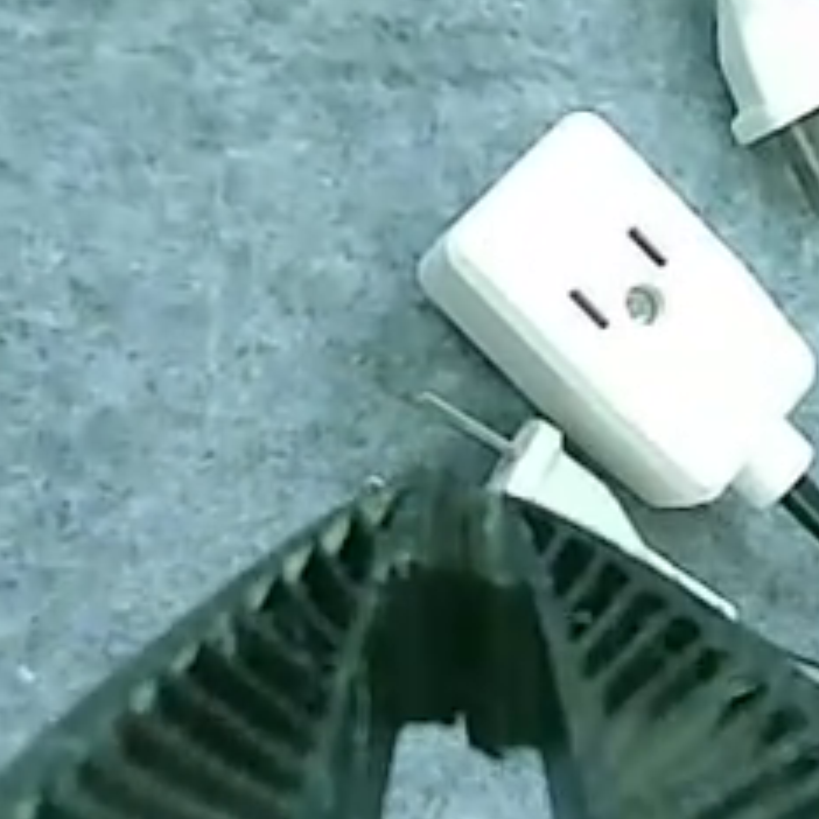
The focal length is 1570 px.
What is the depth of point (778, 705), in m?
0.100
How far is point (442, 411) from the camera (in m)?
0.209
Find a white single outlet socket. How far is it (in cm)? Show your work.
Location: (617, 302)
Edges: (493, 187), (790, 484)
Apparent size = sqrt((790 - 493)^2 + (484 - 187)^2) = 420 px
Physical size: about 5.6 cm
Distance = focal length * physical size / apparent size = 1570 * 5.6 / 420 = 20.9 cm
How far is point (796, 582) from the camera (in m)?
0.223
